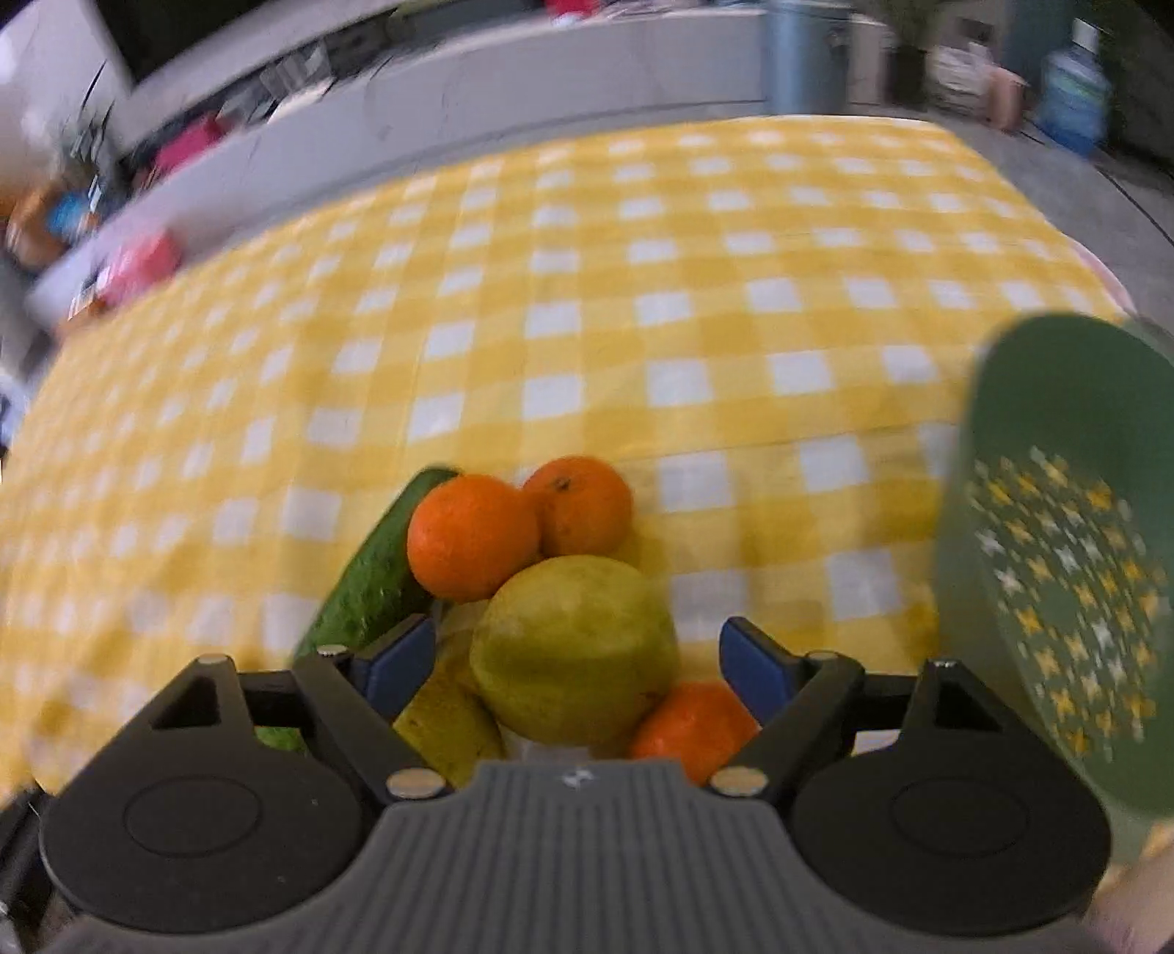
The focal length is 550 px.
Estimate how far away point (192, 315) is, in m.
0.40
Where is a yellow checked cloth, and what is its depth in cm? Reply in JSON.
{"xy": [748, 312], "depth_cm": 27.0}
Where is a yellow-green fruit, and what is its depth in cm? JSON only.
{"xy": [572, 654], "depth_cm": 15.1}
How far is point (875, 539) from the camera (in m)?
0.20
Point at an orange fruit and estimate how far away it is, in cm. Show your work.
Position in the image: (475, 528)
Edges: (416, 579), (522, 493)
Size in the image = sqrt((522 - 416)**2 + (579 - 493)**2) = 136 px
Real size ~ 4.7 cm
Depth = focal length * real size / size in the image = 550 * 4.7 / 136 = 19.0 cm
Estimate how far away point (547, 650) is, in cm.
15.2
